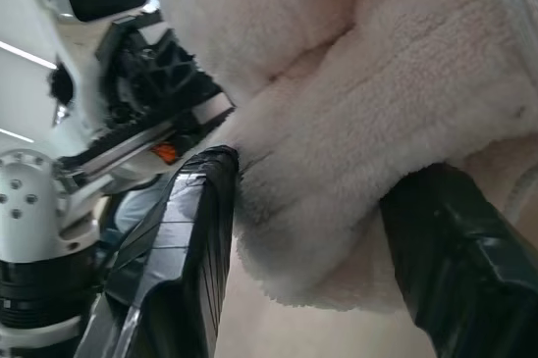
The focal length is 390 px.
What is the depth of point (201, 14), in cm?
8.3
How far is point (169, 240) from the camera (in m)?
0.061
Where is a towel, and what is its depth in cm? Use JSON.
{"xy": [342, 11], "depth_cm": 7.7}
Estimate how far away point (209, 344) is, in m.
0.065
